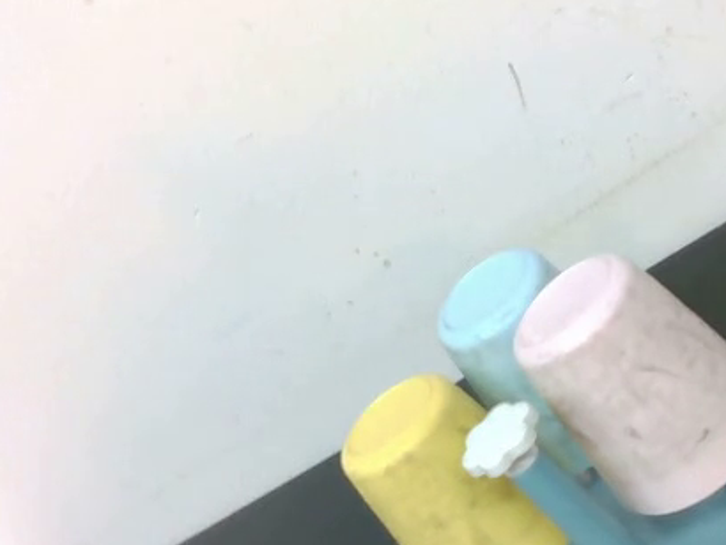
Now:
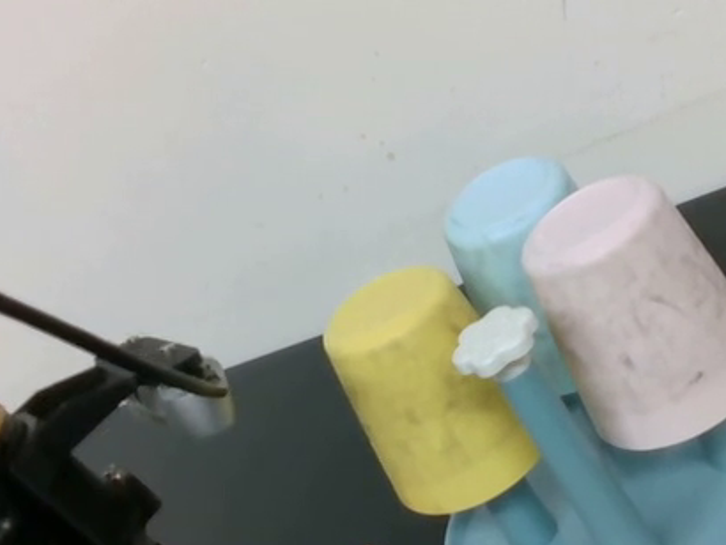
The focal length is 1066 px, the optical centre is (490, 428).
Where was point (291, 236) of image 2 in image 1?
[307, 354]
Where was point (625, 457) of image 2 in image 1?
[655, 520]
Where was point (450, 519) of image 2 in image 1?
out of view
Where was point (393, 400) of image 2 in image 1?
[417, 510]
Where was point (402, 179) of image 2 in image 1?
[401, 282]
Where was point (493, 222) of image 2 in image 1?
[482, 320]
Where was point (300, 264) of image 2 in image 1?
[320, 379]
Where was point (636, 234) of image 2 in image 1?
[615, 312]
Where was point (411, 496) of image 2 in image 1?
out of view
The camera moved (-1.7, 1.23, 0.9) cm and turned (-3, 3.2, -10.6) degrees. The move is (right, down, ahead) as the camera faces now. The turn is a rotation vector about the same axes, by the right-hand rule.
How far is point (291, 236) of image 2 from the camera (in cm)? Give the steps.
Match in image 1: (307, 354)
Lens distortion: small
Corrected for the turn = (307, 354) rotated by (3, -3.2, 10.6) degrees = (266, 258)
Parallax in x = 266 - 291 = -25 px
Pixels from centre = 266 - 490 = -224 px
Depth = (focal length * move right - pixels from centre * move ahead) / parallax = (1066 * (-1.7) - (-224) * 0.9) / (-25) = (-1812.2 - (-201.6)) / (-25) = -1610.6 / (-25) = 64.4 cm
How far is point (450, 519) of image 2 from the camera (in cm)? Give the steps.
Match in image 1: out of view, so can't triangulate
Estimated depth ≈ 47.2 cm
